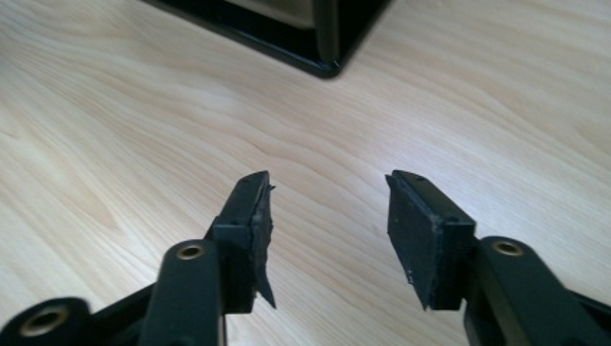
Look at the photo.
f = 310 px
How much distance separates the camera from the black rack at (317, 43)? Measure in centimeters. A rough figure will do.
about 23cm
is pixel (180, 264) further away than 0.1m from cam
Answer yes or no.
no
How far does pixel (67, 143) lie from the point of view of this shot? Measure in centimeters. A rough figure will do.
about 26cm
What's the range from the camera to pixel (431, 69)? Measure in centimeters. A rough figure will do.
about 24cm
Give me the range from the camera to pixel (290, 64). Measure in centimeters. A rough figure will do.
about 26cm
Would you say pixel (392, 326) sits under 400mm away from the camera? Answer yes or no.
yes
